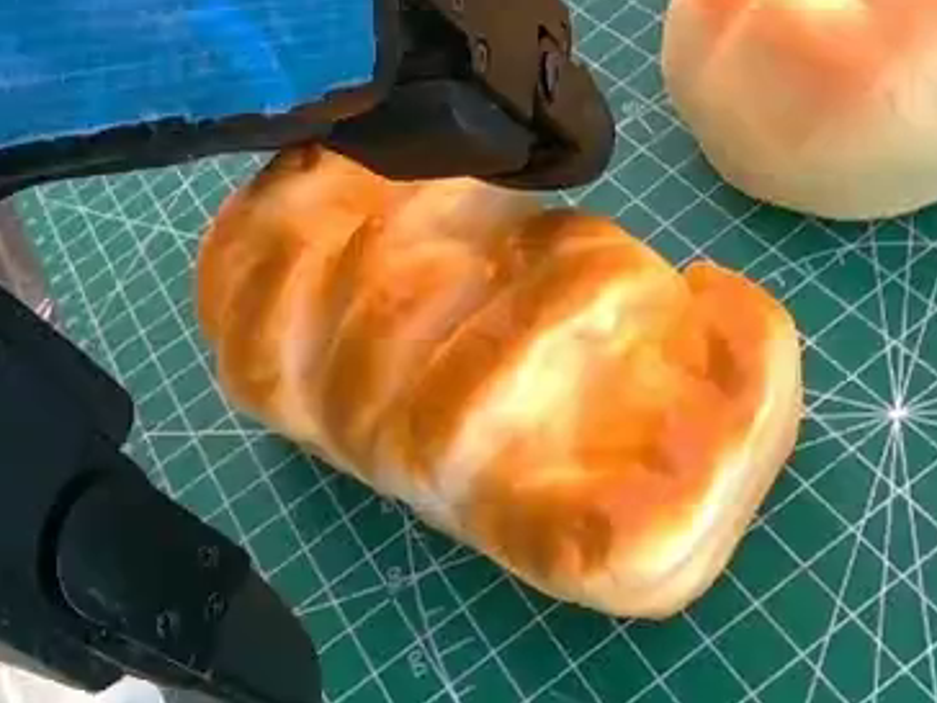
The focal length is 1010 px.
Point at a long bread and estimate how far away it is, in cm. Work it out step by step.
Location: (505, 374)
Edge pixels: (406, 503), (572, 212)
Span in the image = sqrt((572 - 406)**2 + (503 - 212)**2) = 335 px
True span ~ 5.1 cm
Depth = focal length * true span / span in the image = 1010 * 5.1 / 335 = 15.4 cm
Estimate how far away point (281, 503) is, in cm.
20.6
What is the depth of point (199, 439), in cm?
22.4
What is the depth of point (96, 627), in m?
0.09
